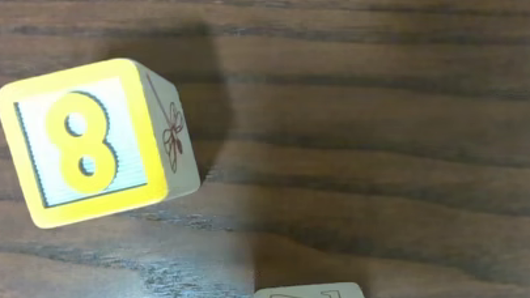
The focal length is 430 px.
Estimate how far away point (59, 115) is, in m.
0.085
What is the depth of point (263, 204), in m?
0.119
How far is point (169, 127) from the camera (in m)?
0.098
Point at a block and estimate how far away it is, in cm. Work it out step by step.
Position in the image: (90, 115)
Opposite edges: (81, 67), (115, 212)
Span in pixels = √((115 - 81)² + (212 - 67)²) = 149 px
Real span ≈ 2.9 cm
Distance = focal length × real span / span in pixels = 430 × 2.9 / 149 = 8.4 cm
